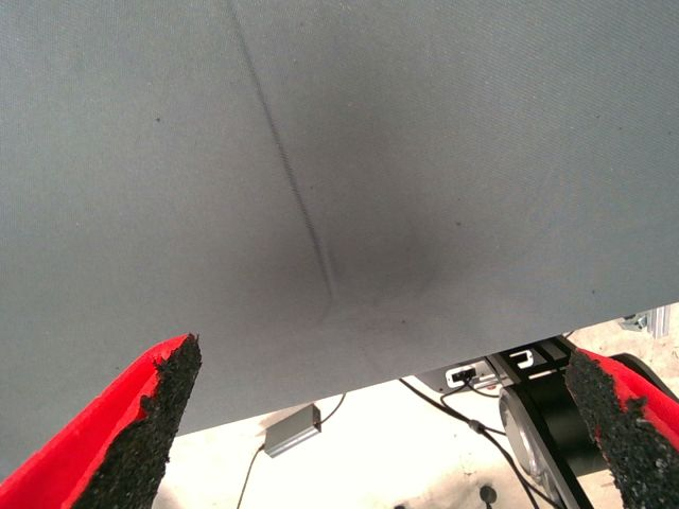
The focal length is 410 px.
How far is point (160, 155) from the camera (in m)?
0.18
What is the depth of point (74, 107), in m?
0.17
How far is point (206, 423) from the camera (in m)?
0.25
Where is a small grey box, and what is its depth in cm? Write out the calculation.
Location: (281, 439)
Opposite edges: (285, 419), (298, 442)
Span in the image = √((298 - 285)² + (442 - 419)²) = 26 px
Real span ≈ 9.2 cm
Depth = focal length · real span / span in the image = 410 · 9.2 / 26 = 145.1 cm
